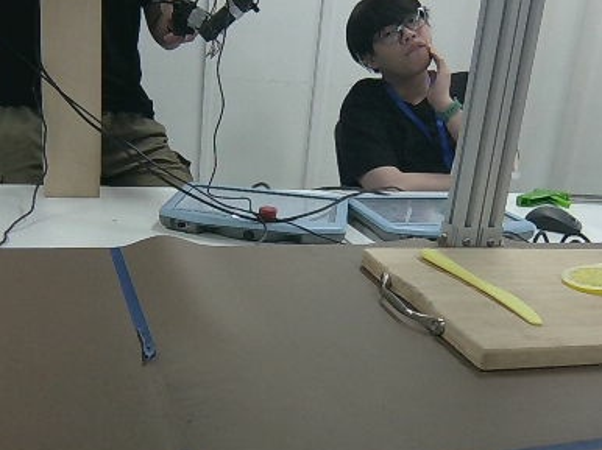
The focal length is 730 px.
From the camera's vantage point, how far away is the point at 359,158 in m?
1.868

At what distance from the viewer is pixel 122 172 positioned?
160.3 cm

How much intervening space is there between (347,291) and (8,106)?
118.1 centimetres

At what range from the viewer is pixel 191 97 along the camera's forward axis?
259.4 cm

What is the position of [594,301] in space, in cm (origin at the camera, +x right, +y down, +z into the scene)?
(26.4, 6.9, 64.5)

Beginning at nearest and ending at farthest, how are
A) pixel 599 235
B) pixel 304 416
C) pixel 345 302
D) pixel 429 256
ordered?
1. pixel 304 416
2. pixel 345 302
3. pixel 429 256
4. pixel 599 235

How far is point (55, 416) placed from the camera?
1.364ft

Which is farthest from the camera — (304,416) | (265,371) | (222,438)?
(265,371)

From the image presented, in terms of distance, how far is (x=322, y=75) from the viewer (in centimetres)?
274.7

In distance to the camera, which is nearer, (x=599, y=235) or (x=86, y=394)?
(x=86, y=394)

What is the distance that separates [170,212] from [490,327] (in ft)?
2.246

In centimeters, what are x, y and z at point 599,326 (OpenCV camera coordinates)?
(24.5, 8.3, 58.7)

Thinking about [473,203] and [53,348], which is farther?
[473,203]

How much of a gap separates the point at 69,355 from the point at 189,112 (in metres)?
2.188

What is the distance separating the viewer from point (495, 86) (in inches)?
30.07

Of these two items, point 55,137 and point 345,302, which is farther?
point 55,137

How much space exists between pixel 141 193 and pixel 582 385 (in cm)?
98.2

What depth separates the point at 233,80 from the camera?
8.645 ft

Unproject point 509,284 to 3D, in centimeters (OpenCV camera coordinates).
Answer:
(19.2, 5.5, 66.4)

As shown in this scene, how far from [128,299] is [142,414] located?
0.181m

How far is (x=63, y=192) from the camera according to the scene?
1.267m

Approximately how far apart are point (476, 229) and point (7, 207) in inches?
29.99

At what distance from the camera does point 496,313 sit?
1.933 ft
